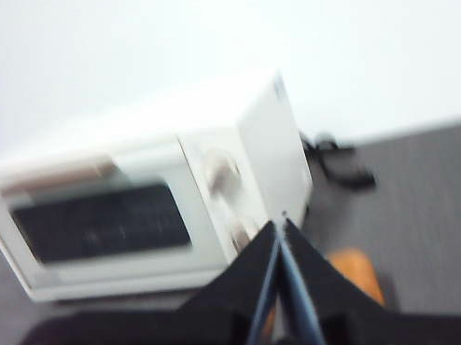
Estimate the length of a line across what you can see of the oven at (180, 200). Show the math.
Real size ~ 40.9 cm
Opposite edges: (5, 257), (305, 160)
Size in the image = sqrt((305 - 5)**2 + (257 - 160)**2) = 315 px
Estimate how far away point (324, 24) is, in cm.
73.5
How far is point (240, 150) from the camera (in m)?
0.41
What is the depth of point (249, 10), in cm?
74.1
